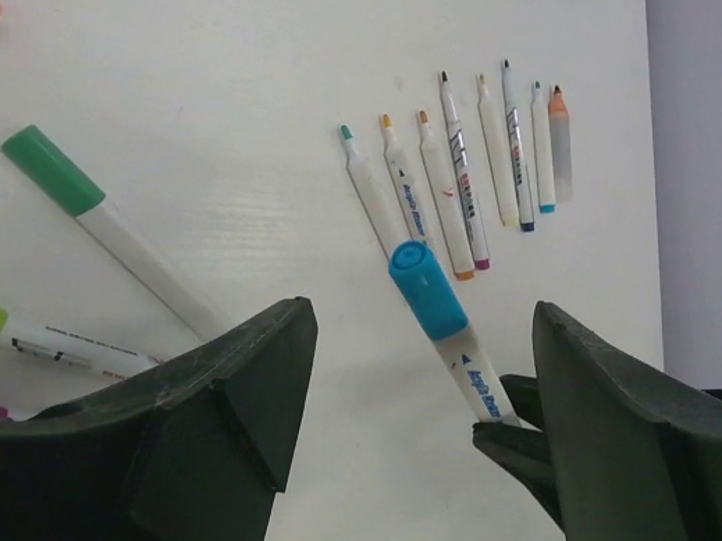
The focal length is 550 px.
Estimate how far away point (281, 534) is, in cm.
24.7
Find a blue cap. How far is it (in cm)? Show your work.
Location: (415, 271)
Opposite edges: (407, 300), (447, 279)
Size in the image = sqrt((447 - 407)^2 + (300 - 279)^2) = 45 px
Actual size ≈ 1.2 cm
Depth = focal length * actual size / size in the image = 550 * 1.2 / 45 = 14.7 cm
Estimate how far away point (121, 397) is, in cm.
8.0
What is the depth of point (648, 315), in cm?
69.0
